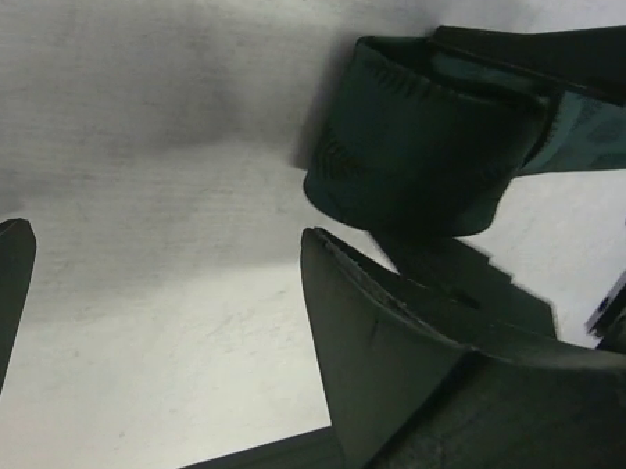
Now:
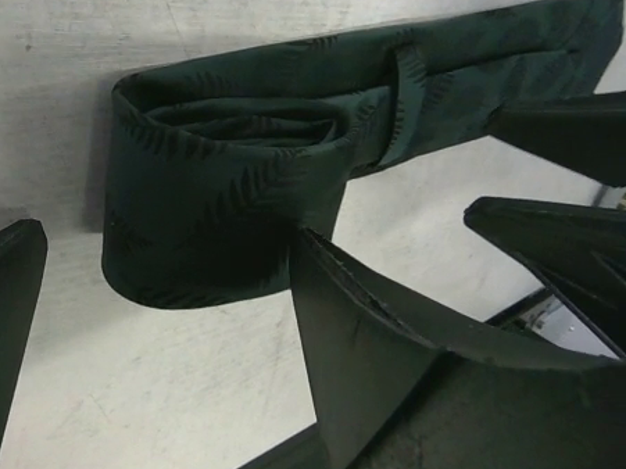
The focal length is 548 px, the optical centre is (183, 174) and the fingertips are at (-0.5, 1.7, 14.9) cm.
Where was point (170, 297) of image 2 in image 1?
[369, 219]
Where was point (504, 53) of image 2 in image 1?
out of view
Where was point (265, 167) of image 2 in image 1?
[485, 119]
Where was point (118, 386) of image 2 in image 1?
[259, 313]
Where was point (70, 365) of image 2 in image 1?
[235, 281]
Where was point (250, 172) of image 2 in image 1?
[468, 122]
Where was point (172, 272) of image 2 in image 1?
[378, 197]
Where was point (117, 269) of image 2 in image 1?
[326, 190]
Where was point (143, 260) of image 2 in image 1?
[355, 184]
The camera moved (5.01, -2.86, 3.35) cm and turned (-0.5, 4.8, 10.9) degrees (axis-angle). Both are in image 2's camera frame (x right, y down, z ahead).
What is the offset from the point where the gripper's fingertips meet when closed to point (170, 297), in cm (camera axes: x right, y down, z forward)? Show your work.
In image 1: (369, 219)
Lens distortion: small
Corrected for the turn = (369, 219) rotated by (0.5, -4.8, -10.9) degrees = (324, 182)
Shift in x = 324 - 170 = 154 px
Pixels from centre = 324 - 183 = 141 px
Depth = (focal length · move right - pixels from centre · move ahead) / shift = (548 · 5.01 - 141 · 3.35) / 154 = (2745.48 - 472.35) / 154 = 2273.13 / 154 = 14.8 cm
Right of the camera = (x - centre x) · depth / focal length = (170 - 183) · 14.8 / 548 = -0.4 cm
Down from the camera = (y - centre y) · depth / focal length = (297 - 174) · 14.8 / 548 = 3.3 cm
Offset = (right, down, depth) - fingertips = (-0.4, 3.3, 14.8) - (-0.5, 1.7, 14.9) = (0.1, 1.6, -0.1) cm
Is that point where the fingertips would close? yes
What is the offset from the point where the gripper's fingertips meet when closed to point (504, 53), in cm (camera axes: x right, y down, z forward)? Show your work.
In image 1: out of view, so can't triangulate
Depth by eye ≈ 26.4 cm
Right of the camera ≈ 15.7 cm
Down from the camera ≈ -5.9 cm
Offset = (right, down, depth) - fingertips = (15.7, -5.9, 26.4) - (-0.5, 1.7, 14.9) = (16.2, -7.6, 11.5) cm
Is that point where the fingertips would close? no
